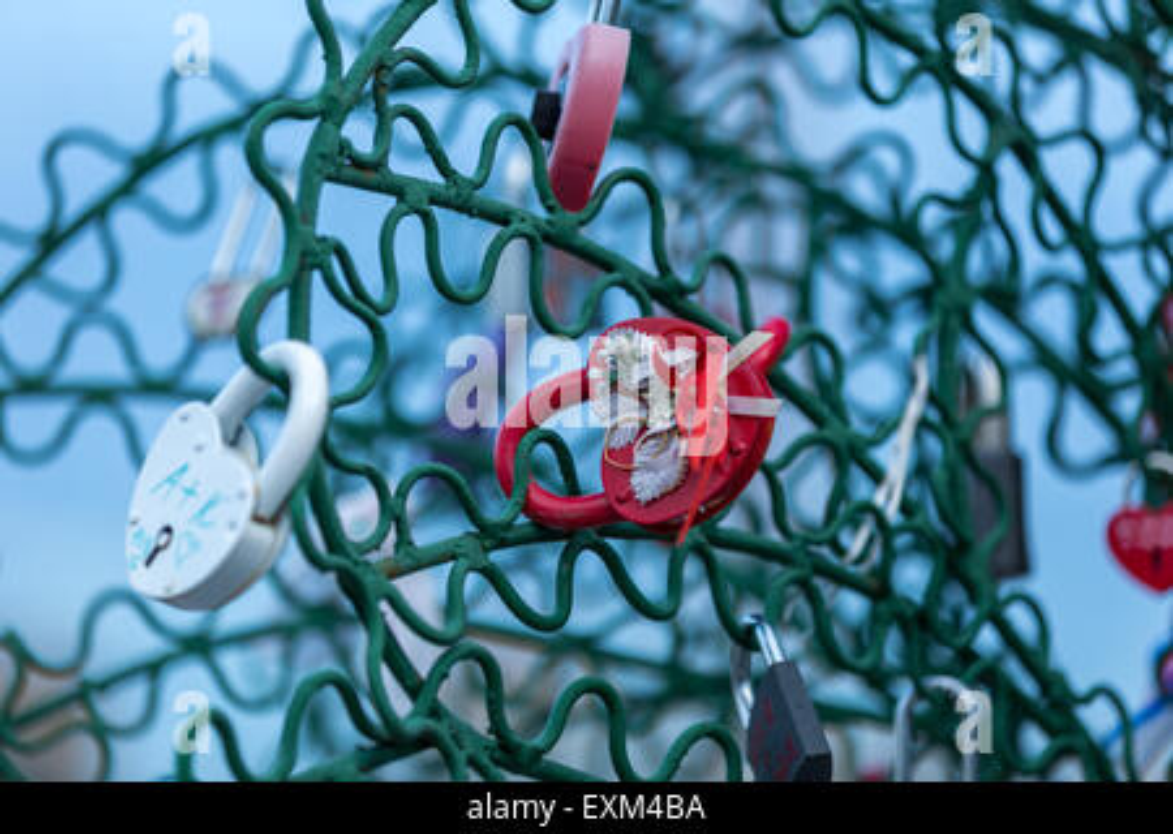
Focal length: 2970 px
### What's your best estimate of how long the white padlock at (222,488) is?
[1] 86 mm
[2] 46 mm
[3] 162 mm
1

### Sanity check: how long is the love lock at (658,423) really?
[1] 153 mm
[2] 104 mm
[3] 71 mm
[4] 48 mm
2

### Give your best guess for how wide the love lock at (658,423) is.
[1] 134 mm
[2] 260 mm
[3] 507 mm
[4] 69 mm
4

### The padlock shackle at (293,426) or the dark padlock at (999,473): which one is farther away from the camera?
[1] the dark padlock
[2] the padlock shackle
1

